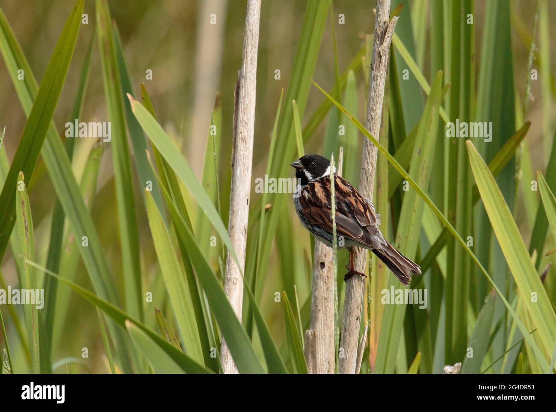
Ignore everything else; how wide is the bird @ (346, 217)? Looks like 5.1 centimeters.
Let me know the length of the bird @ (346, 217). close to 13.8 centimeters
